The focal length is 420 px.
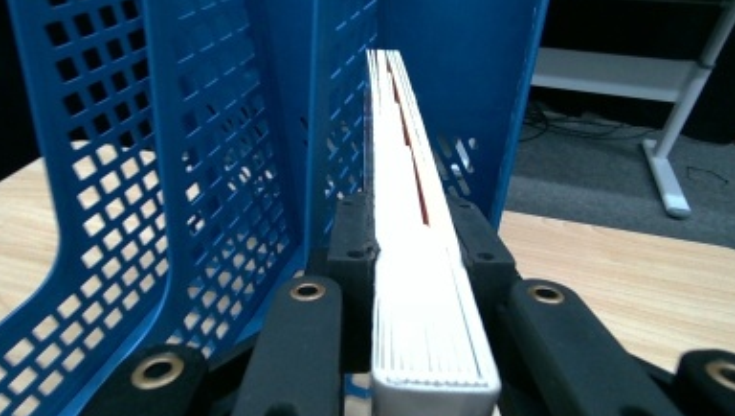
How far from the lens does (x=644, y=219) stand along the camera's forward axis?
4.315ft

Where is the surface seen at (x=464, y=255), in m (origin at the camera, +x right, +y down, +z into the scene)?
(0.019, 0.009, 0.081)

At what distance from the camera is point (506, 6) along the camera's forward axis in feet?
0.73

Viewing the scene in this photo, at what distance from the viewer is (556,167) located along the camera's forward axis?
61.14 inches

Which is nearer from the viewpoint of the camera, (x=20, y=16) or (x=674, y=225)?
(x=20, y=16)

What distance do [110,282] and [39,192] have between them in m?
0.28

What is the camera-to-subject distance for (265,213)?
1.042ft

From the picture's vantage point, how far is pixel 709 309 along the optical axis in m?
0.33

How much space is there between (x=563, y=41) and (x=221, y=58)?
1647mm

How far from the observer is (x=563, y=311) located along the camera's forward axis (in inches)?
2.66

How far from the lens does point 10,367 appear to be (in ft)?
0.78

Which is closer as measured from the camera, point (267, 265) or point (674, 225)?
point (267, 265)

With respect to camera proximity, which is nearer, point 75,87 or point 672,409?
point 672,409

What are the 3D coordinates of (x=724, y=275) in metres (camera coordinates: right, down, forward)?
(0.308, 0.058, 0.355)

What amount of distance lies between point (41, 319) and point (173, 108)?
0.16 metres

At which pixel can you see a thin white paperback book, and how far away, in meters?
[423, 273], 0.075 meters

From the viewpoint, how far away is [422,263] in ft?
0.25

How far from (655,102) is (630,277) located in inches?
65.35
